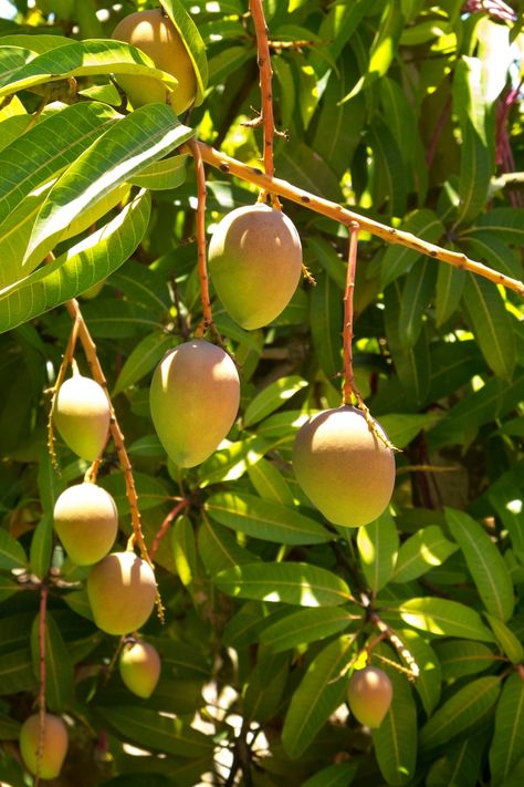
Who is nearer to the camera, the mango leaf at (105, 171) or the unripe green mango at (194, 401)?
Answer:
mango leaf
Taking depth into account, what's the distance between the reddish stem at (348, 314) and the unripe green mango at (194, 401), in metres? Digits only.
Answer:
0.14
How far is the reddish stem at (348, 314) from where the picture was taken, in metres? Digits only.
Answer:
1.26
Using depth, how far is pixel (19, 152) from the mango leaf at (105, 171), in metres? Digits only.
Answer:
0.08
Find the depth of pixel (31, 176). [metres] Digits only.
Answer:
1.14
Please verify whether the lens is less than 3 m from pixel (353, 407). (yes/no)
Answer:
Yes
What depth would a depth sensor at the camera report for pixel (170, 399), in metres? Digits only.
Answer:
1.27
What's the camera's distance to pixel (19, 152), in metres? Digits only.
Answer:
1.14
